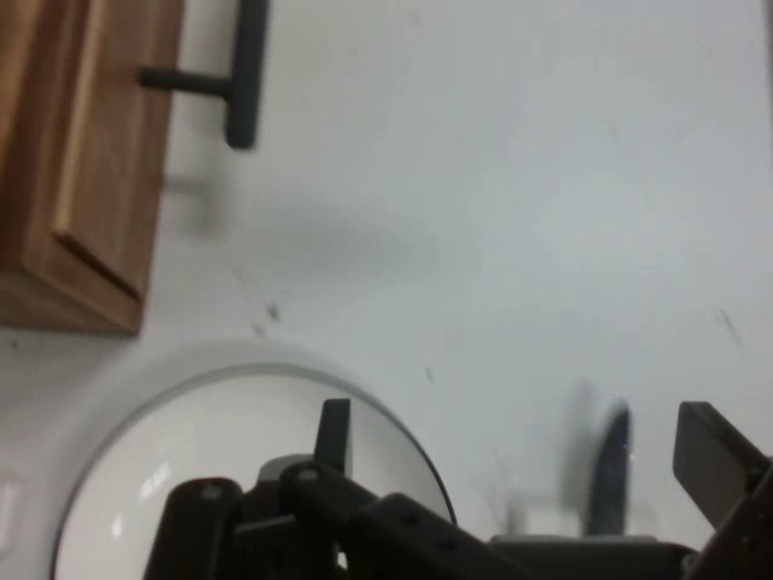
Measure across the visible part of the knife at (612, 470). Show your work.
Physical span: about 1.8 cm
Edge pixels: (592, 468), (630, 472)
Span in the image = sqrt((630 - 592)^2 + (472 - 468)^2) = 38 px
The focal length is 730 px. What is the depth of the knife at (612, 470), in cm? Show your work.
Distance from the camera = focal length * physical span / span in the image = 730 * 1.8 / 38 = 34.6 cm
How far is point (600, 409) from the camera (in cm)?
38.7
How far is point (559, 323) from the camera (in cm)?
39.8
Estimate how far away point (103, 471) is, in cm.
34.2
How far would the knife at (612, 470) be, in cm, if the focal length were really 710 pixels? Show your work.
Distance from the camera = focal length * physical span / span in the image = 710 * 1.8 / 38 = 33.6 cm
